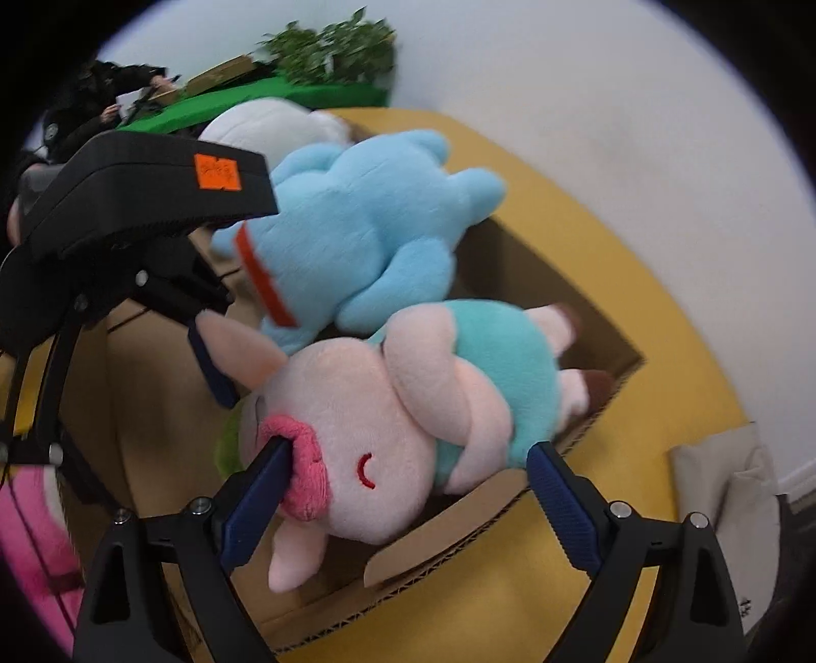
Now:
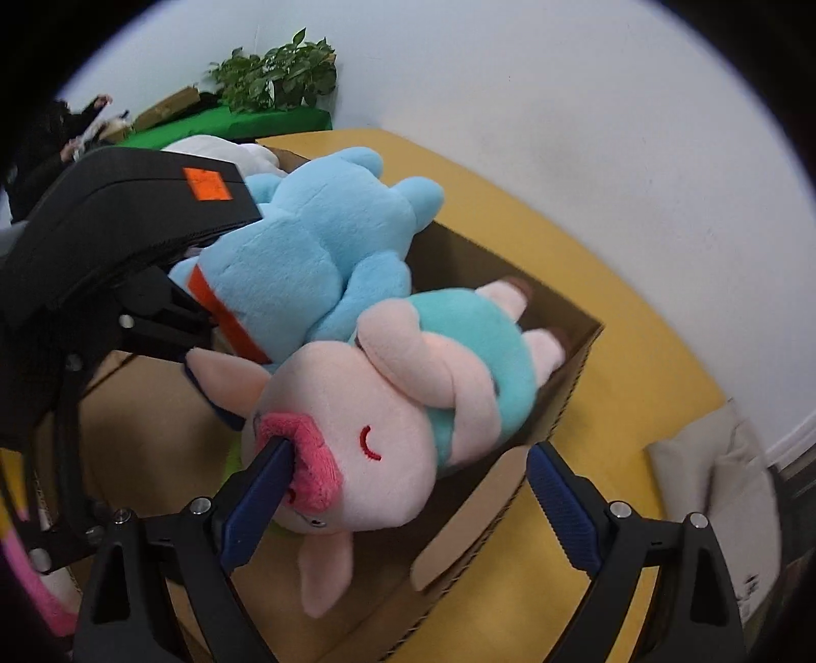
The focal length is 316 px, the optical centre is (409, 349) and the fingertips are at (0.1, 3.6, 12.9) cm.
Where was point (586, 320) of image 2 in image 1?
[630, 351]
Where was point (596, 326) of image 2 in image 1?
[638, 358]
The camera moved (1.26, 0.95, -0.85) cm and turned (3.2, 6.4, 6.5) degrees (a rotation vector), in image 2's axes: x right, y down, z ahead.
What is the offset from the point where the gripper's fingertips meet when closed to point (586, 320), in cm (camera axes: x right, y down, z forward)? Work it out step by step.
Same point in image 1: (630, 351)
Lens distortion: too large to triangulate
Estimated depth ≈ 19.8 cm
Right of the camera ≈ 12.6 cm
Down from the camera ≈ -2.1 cm
Offset = (right, down, depth) - fingertips = (12.6, -2.1, 19.8) - (0.1, 3.6, 12.9) = (12.5, -5.7, 6.9) cm
Is that point where the fingertips would close? no
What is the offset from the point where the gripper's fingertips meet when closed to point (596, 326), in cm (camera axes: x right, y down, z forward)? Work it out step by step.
Same point in image 1: (638, 358)
Lens distortion: too large to triangulate
Estimated depth ≈ 19.5 cm
Right of the camera ≈ 13.2 cm
Down from the camera ≈ -1.6 cm
Offset = (right, down, depth) - fingertips = (13.2, -1.6, 19.5) - (0.1, 3.6, 12.9) = (13.1, -5.2, 6.6) cm
Is that point where the fingertips would close? no
